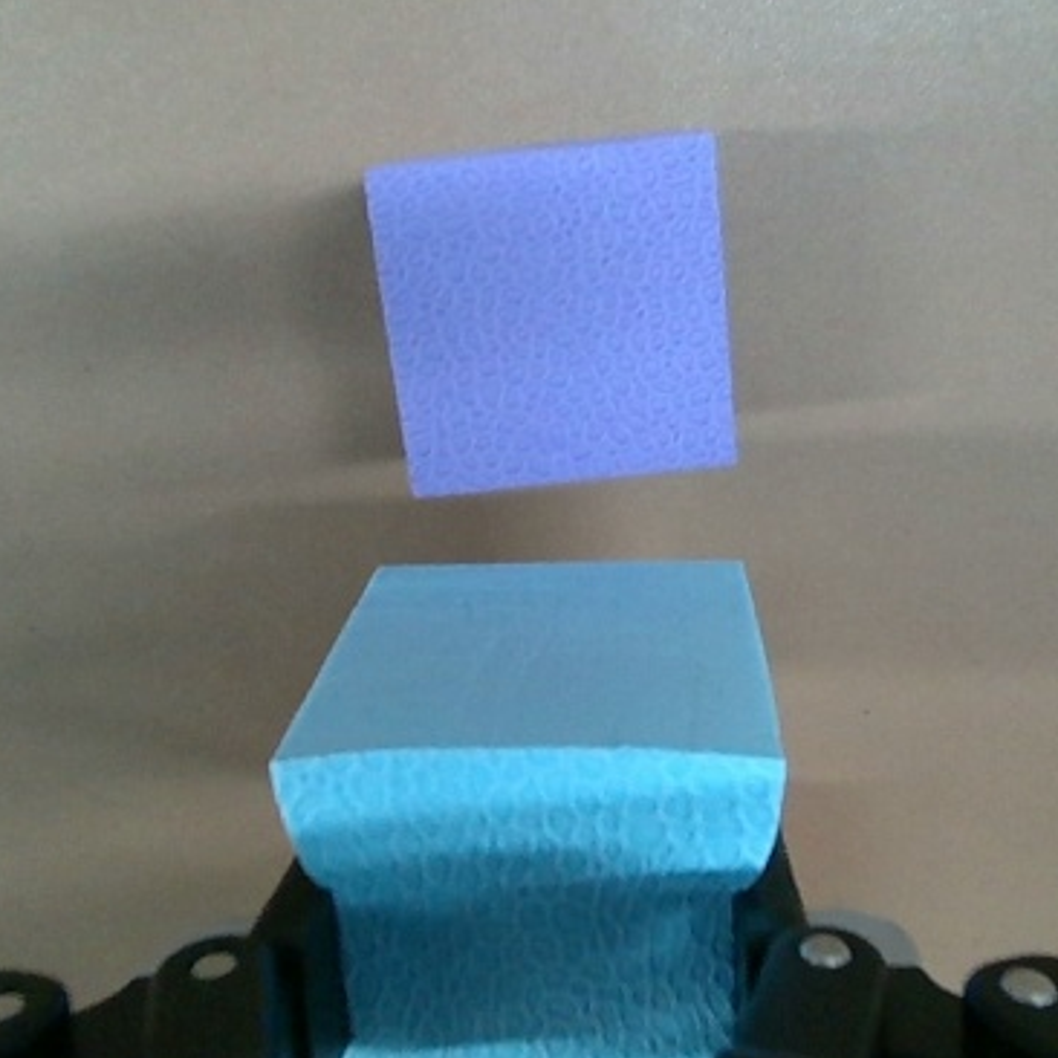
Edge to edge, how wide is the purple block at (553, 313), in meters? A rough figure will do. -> 0.06 meters, roughly.
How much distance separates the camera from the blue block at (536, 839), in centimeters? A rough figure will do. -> 12 centimeters from the camera.
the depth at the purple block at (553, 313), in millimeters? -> About 188 millimeters.
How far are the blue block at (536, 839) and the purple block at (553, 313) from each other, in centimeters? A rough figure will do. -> Somewhere around 9 centimeters.
